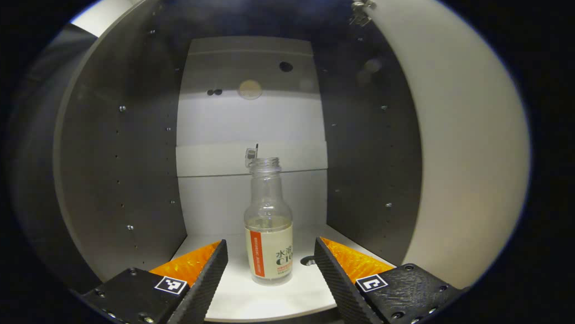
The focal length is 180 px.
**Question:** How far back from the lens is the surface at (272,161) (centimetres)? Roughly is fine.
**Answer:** 21 cm

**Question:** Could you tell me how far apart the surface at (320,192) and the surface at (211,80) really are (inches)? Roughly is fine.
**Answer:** 16 in

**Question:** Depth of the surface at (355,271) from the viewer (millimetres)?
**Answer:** 84 mm

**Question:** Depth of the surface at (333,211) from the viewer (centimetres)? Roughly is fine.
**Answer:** 38 cm

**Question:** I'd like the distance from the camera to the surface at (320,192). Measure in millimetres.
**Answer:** 401 mm

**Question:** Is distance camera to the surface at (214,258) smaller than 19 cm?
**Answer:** Yes

